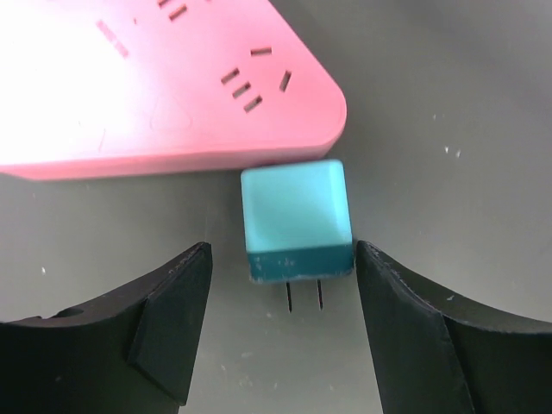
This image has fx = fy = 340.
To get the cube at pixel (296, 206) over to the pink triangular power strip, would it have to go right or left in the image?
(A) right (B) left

(B) left

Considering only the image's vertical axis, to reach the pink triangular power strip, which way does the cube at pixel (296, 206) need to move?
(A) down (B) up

(B) up

